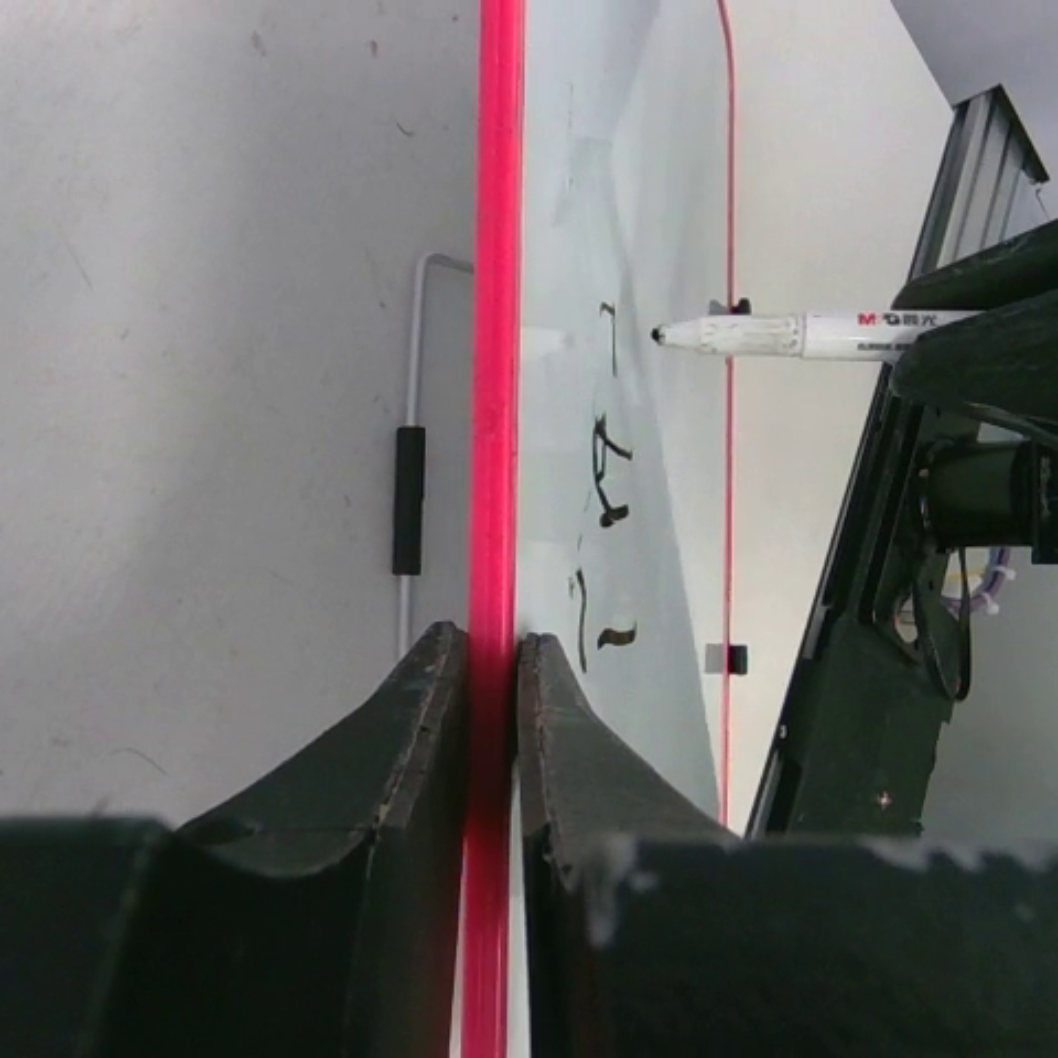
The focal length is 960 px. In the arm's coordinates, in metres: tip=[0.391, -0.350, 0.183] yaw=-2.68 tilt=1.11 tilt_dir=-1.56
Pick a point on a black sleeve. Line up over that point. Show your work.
Black sleeve: at (408, 474)
Spot straight below the gripper: (128, 619)
Gap right in the image ~ 0.095 m
Gap up in the image ~ 0.050 m
Image right, in the arm's axes = (cos(yaw), sin(yaw)) = (cos(-2.68), sin(-2.68)) = (-0.895, -0.445)
Image up, in the arm's axes = (-sin(yaw), cos(yaw)) = (0.445, -0.895)
Move = gap right * image right + gap up * image up = 0.095 * (-0.895, -0.445) + 0.050 * (0.445, -0.895) = (-0.063, -0.087) m
Target = tip + move = (0.391, -0.350) + (-0.063, -0.087) = (0.328, -0.437) m
Distance to move = sqrt((-0.063)**2 + (-0.087)**2) = 0.107 m
Lined up to begin with (within 0.02 m)? 0.107 >= 0.02, so no
